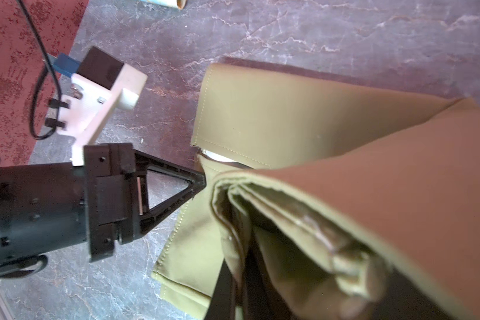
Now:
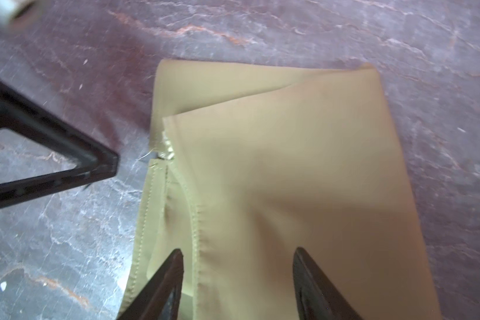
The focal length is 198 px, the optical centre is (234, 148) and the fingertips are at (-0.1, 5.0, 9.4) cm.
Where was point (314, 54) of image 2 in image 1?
[355, 71]
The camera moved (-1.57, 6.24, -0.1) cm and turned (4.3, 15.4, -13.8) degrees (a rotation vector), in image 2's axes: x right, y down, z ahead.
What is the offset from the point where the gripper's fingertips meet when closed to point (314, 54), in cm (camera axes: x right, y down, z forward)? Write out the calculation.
In image 1: (355, 71)
Lens distortion: small
Corrected for the turn = (355, 71) rotated by (-4.3, -15.4, 13.8) degrees = (300, 116)
Disparity in y = 116 − 54 = 62 px
Pixels from centre = 116 − 148 = -32 px
Depth = (focal length × move down − pixels from centre × move ahead) ÷ disparity = (198 × 6.24 − (-32) × (-0.1)) ÷ 62 = (1235.52 − 3.2) ÷ 62 = 1232.32 ÷ 62 = 19.9 cm
Right of the camera ≈ 8.1 cm
Down from the camera ≈ -8.8 cm
Offset = (right, down, depth) − fingertips = (8.1, -8.8, 19.9) − (-0.1, 5.0, 9.4) = (8.2, -13.8, 10.5) cm
Between the fingers? no
